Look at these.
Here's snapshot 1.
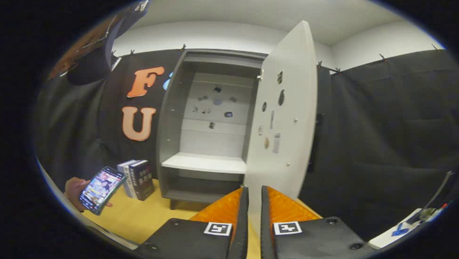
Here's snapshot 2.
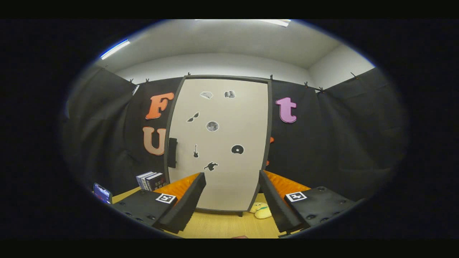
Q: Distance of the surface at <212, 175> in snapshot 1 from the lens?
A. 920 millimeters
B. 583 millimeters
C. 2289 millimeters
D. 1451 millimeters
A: A
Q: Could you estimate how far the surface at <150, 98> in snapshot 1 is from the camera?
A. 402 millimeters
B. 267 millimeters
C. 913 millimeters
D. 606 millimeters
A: C
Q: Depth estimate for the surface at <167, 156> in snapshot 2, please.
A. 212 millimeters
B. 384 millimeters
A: B
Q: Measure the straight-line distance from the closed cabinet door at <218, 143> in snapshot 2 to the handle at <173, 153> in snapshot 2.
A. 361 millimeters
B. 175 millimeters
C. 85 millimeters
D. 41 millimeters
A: B
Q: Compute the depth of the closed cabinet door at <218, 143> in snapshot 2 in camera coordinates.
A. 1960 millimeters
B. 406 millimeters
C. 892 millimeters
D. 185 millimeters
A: B
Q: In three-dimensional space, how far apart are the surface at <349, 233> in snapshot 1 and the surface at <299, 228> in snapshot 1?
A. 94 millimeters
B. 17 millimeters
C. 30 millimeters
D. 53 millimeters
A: C
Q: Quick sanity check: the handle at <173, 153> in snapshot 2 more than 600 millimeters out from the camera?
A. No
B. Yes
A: A
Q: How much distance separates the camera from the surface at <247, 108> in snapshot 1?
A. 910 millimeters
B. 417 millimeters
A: A
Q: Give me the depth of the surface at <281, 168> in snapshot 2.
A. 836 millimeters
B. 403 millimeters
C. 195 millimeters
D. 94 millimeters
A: A
